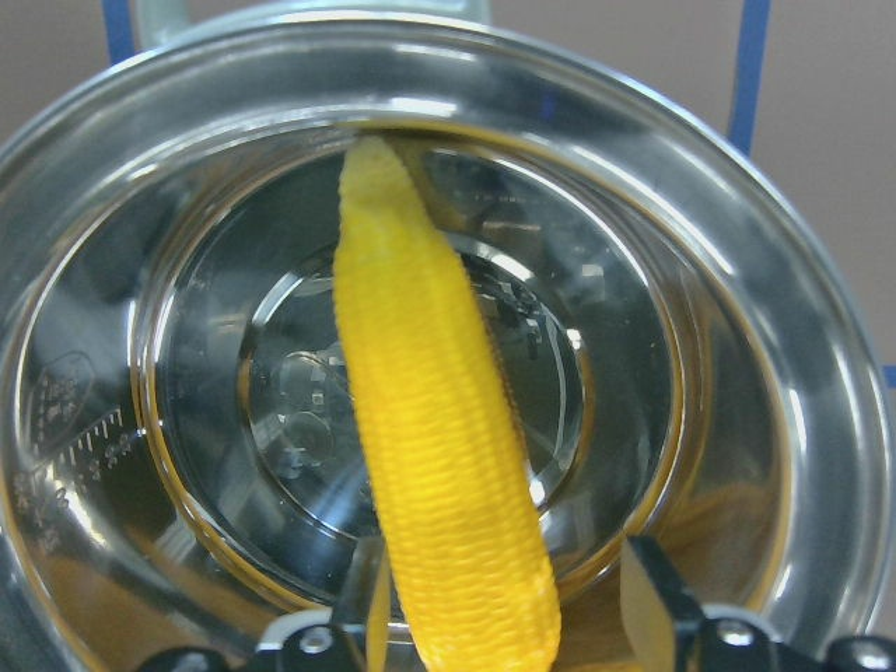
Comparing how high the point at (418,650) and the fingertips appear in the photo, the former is lower.
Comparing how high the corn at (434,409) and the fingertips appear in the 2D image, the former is higher.
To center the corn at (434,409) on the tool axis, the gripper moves 1.7 cm left and 3.4 cm up.
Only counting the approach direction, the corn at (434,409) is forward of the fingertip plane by 3.0 cm.
